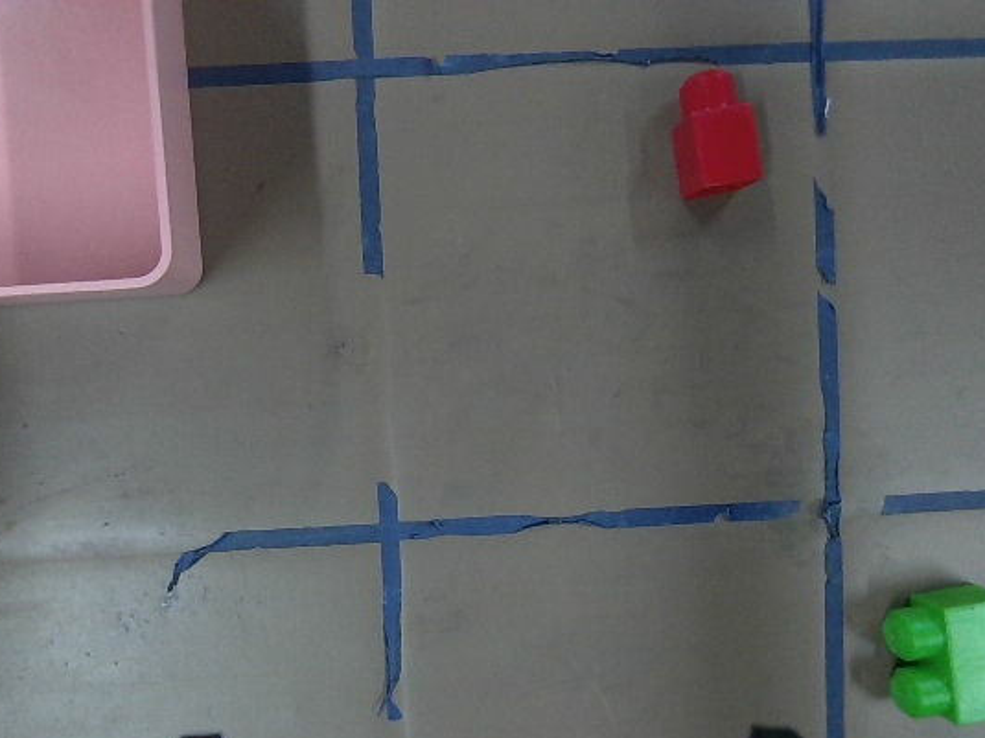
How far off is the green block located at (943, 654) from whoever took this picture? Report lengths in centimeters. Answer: It's roughly 43.7 cm from the lens.
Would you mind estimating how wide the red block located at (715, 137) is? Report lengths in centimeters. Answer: Maybe 4.0 cm.
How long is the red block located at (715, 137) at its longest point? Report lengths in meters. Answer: Best guess, 0.061 m.
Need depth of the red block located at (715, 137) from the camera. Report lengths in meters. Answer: Close to 0.413 m.
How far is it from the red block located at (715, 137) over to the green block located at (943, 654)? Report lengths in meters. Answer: Around 0.288 m, point to point.
